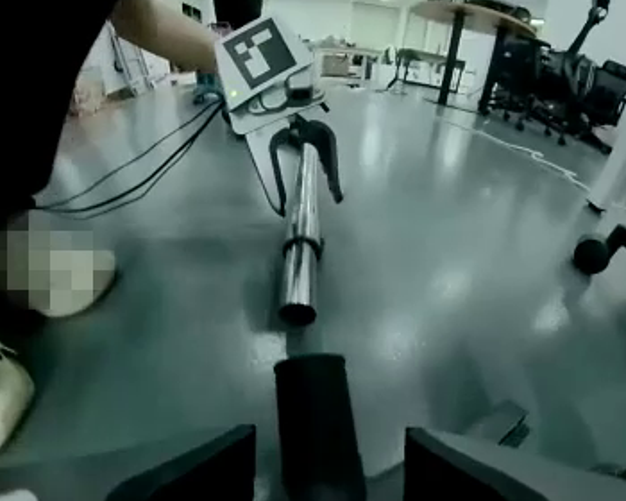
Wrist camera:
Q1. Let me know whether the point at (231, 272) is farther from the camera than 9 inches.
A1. Yes

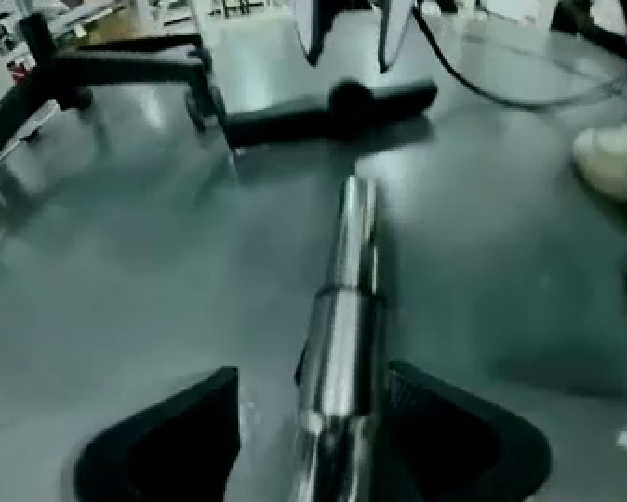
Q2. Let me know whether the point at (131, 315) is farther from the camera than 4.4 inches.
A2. Yes

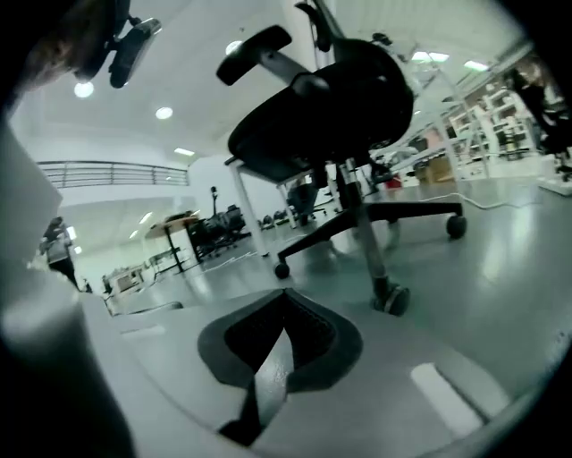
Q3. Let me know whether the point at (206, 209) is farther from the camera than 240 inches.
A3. No

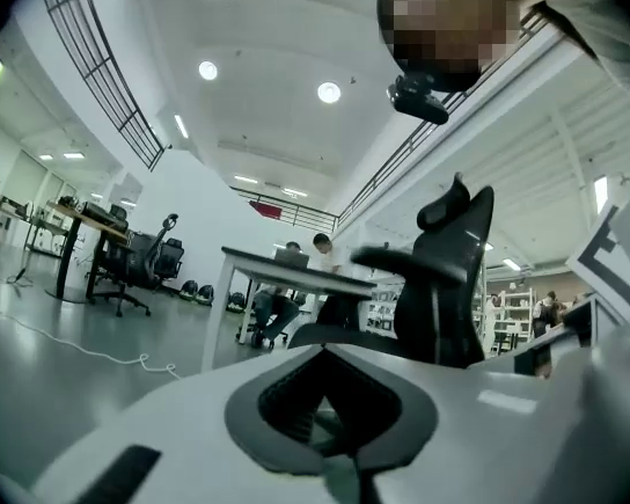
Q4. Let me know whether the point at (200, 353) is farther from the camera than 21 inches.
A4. Yes

